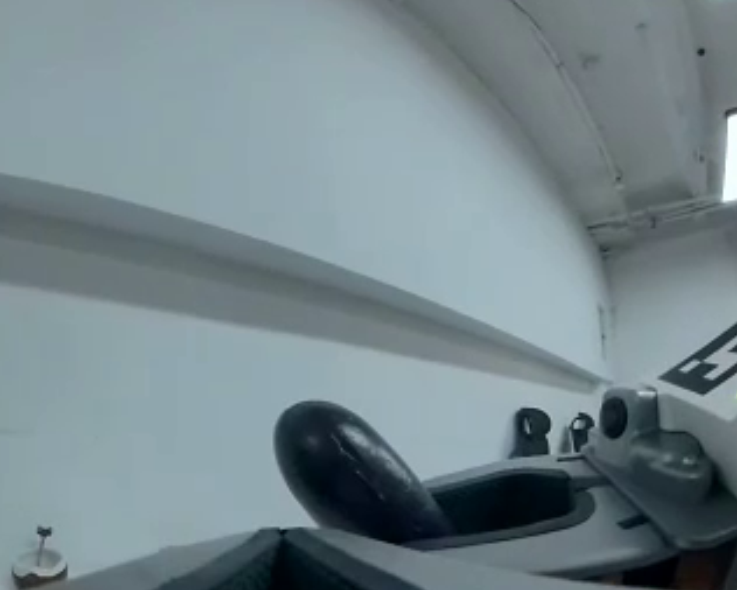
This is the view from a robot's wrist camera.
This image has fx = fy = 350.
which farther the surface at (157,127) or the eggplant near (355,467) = surface at (157,127)
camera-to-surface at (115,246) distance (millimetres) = 640
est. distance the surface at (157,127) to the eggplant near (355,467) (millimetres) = 803
